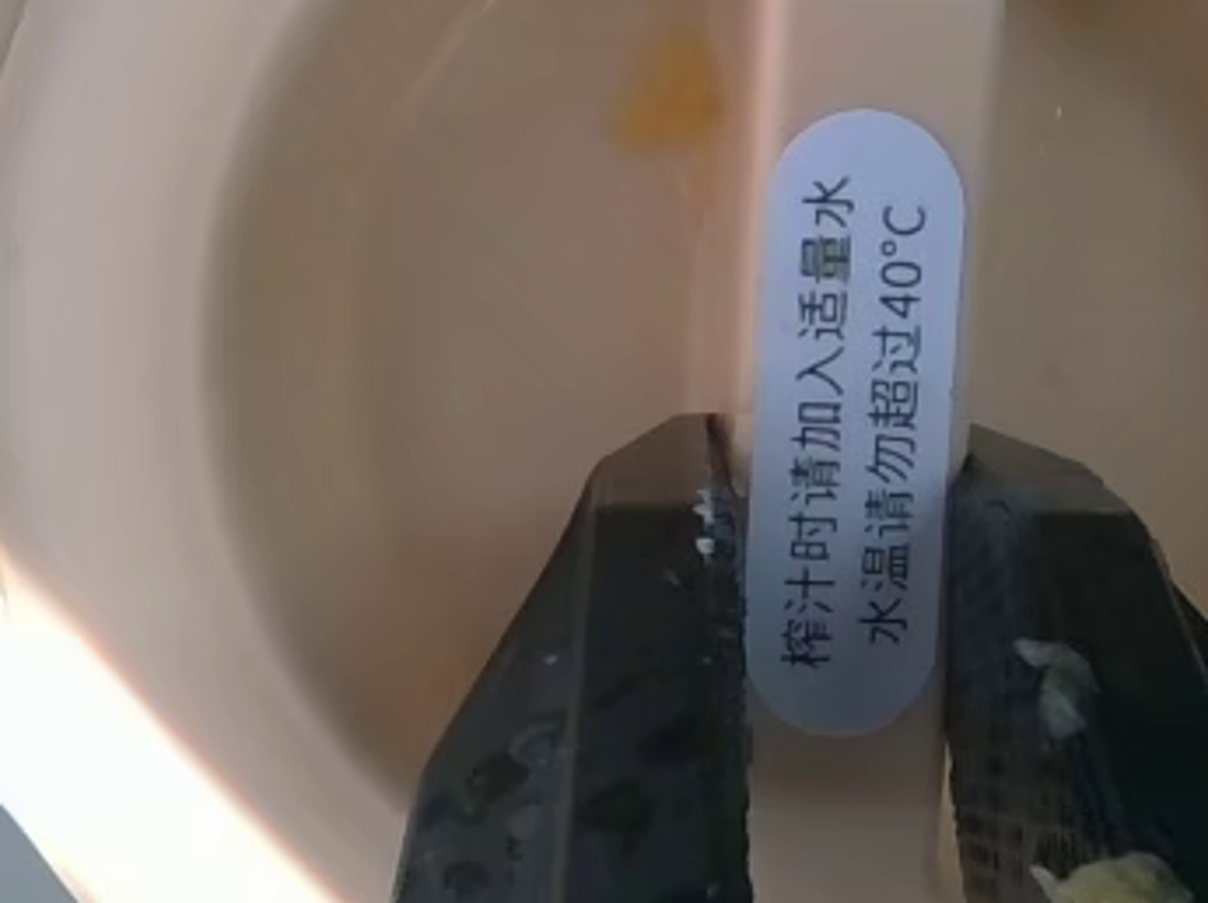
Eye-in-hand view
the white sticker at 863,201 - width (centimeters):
1.2
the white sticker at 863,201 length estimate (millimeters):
40
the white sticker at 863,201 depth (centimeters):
8.8
